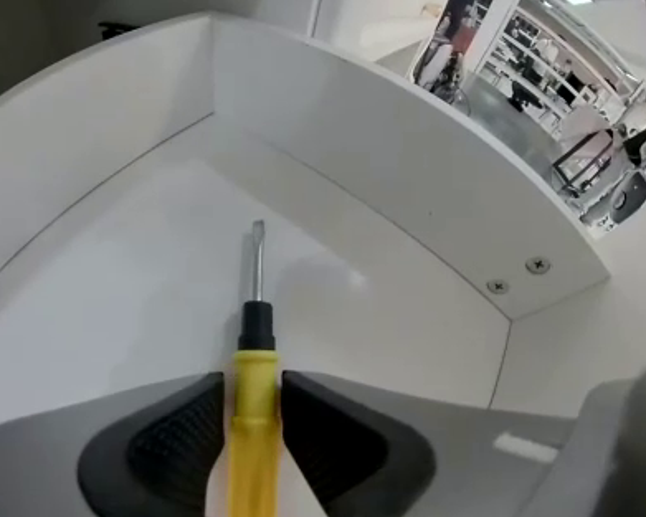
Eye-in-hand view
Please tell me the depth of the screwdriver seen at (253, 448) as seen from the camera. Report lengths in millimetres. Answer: 88 millimetres
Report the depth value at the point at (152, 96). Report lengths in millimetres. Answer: 116 millimetres
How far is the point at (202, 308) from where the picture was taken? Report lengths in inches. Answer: 4.2 inches
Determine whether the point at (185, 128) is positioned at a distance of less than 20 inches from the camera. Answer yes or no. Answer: yes
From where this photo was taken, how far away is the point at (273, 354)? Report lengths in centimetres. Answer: 10.4 centimetres
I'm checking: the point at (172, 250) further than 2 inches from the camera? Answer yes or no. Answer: yes
